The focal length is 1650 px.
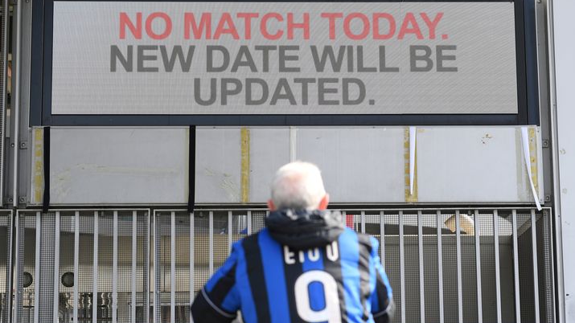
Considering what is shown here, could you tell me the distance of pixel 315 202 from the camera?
19.8 ft

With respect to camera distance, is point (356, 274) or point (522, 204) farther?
point (522, 204)

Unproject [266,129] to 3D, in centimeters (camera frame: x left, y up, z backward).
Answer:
(18, 27, -1431)

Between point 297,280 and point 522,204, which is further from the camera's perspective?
point 522,204

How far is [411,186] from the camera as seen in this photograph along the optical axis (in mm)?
14178

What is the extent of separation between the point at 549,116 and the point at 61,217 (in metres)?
4.35

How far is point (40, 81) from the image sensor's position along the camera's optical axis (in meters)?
14.4

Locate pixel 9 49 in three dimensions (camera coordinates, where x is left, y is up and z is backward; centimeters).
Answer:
(247, 99, -1464)

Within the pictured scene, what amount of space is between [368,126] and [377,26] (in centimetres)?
93

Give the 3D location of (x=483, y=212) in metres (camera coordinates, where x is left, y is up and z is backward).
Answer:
(-1.70, -0.44, -14.32)

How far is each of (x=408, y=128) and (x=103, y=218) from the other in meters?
2.76

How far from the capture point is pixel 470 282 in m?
14.3

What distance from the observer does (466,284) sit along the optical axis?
1426 centimetres

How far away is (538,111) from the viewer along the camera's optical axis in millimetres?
14466

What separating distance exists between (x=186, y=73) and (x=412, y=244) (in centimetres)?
247

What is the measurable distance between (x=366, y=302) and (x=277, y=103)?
27.7 ft

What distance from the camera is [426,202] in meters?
14.2

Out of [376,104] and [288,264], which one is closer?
[288,264]

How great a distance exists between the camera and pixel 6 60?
14488mm

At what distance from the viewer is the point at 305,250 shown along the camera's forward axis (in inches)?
234

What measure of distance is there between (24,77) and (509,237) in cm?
446
